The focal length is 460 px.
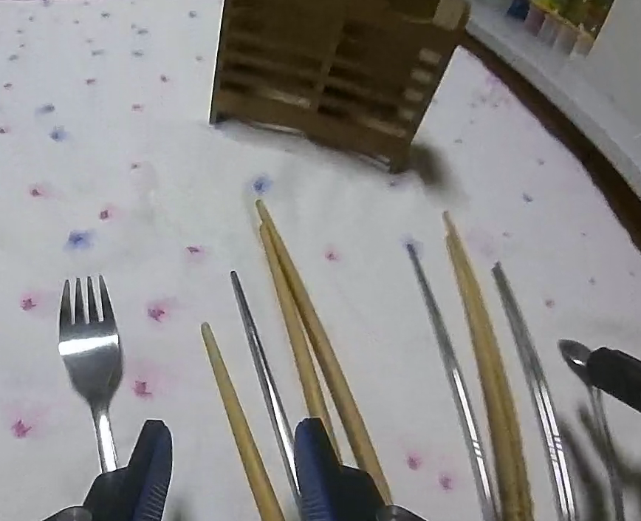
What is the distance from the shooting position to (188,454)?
176 millimetres

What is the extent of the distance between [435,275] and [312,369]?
112 millimetres

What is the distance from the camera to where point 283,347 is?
224mm

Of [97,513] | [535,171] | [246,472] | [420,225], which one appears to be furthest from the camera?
[535,171]

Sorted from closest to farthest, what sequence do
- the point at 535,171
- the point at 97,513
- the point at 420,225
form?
the point at 97,513
the point at 420,225
the point at 535,171

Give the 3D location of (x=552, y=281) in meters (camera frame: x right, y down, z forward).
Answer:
(0.173, 0.010, 0.307)

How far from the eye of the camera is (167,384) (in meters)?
0.197

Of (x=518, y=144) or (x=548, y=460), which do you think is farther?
(x=518, y=144)

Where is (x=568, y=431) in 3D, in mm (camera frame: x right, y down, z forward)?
(148, 91, 222)

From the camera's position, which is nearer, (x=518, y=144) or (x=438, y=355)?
(x=438, y=355)

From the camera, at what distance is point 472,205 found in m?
0.350

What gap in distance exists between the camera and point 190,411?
0.623 ft

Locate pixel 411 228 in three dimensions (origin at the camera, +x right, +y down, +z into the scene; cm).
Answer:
(6.3, -2.3, 31.1)

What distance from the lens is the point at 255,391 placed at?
20.5cm

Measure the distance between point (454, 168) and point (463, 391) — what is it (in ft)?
0.716

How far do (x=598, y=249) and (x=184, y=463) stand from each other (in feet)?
1.216

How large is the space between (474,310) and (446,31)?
6.80 inches

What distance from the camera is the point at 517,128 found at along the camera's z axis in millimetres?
482

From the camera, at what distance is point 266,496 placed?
16.9 cm

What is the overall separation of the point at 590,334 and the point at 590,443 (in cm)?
8.5

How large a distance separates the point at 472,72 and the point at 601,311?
396mm

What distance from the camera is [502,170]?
0.402 meters

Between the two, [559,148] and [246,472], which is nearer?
[246,472]
